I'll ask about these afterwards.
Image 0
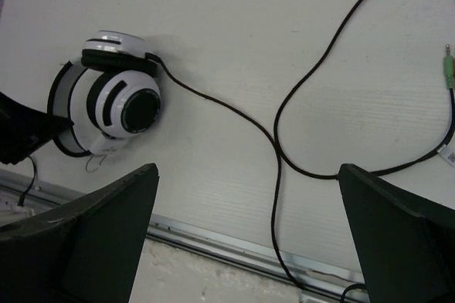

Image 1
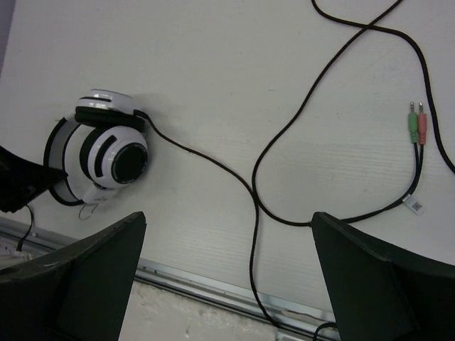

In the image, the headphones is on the left.
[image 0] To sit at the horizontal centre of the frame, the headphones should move right.
